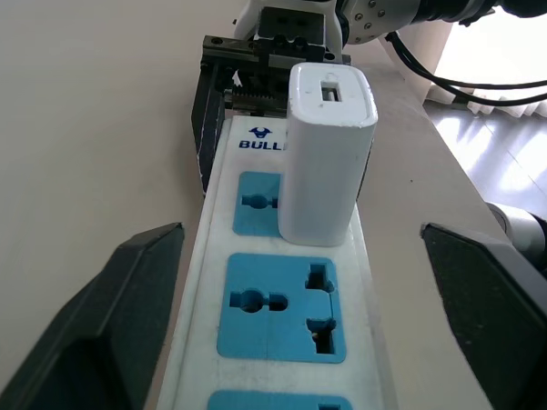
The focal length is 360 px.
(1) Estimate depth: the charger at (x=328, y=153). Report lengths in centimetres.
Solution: 8.7
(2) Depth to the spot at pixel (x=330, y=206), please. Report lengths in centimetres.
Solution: 9.7
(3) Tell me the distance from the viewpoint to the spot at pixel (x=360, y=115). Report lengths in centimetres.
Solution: 8.4
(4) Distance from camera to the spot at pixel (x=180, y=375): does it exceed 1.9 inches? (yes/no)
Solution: Yes
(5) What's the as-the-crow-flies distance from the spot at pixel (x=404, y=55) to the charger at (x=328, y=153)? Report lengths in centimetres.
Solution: 28.3
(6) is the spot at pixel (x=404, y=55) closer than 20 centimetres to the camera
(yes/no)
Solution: No
